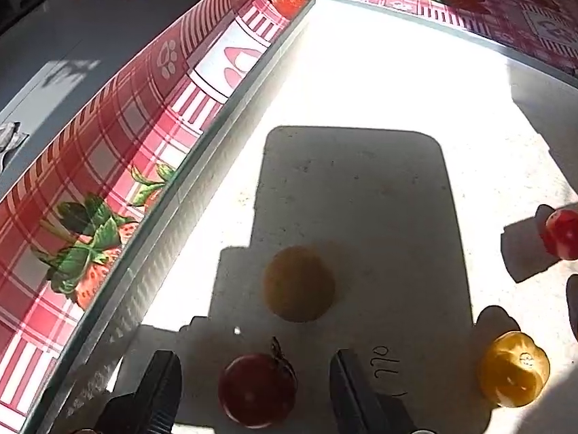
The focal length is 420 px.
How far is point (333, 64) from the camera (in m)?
0.23
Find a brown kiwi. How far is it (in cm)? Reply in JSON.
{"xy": [299, 284], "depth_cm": 13.3}
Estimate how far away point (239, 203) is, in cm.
17.3
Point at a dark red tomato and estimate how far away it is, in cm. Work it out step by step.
Location: (258, 390)
Edge pixels: (223, 410), (293, 370)
Apparent size = sqrt((293 - 223)**2 + (410 - 370)**2) = 81 px
Physical size ~ 2.3 cm
Distance from the camera = focal length * physical size / apparent size = 420 * 2.3 / 81 = 11.9 cm
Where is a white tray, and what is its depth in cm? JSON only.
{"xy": [387, 74], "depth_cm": 22.9}
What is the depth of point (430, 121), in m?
0.20
